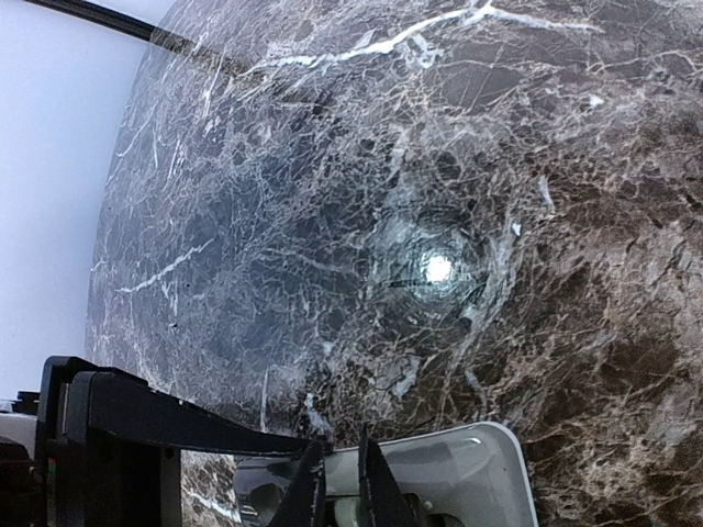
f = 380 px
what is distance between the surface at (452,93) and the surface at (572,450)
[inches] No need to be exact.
5in
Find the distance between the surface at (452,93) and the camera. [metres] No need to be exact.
0.12m
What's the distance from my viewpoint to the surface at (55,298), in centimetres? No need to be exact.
58cm
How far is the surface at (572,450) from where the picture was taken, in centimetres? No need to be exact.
8cm
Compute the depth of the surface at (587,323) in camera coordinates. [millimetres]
81mm
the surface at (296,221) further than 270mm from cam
no
